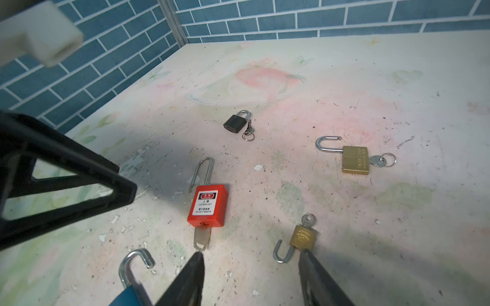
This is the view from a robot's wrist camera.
1. First claim: the black padlock at (233, 124) is not nearer the camera than the blue padlock at (130, 295). Second claim: the blue padlock at (130, 295) is not nearer the camera than the black padlock at (233, 124). Which is mistaken, the first claim or the second claim?
the second claim
2. If I rotate the picture 90 degrees clockwise, is the gripper above or below the small brass padlock at (303, 236)?
above
3. If the lock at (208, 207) were nudged slightly to the left in the image, would the gap between it and the small brass padlock at (303, 236) in the photo shrink?
no
4. Suppose the lock stays put and the blue padlock at (130, 295) gets nudged toward it. Seen from the camera, does the blue padlock at (130, 295) slide right or left?
right
5. With y measured upward from the image's bottom edge, is the y of the blue padlock at (130, 295) greater than the y of the lock?
no
6. Which way should the blue padlock at (130, 295) slide to reach the nearer side edge of the photo, right or left?
left
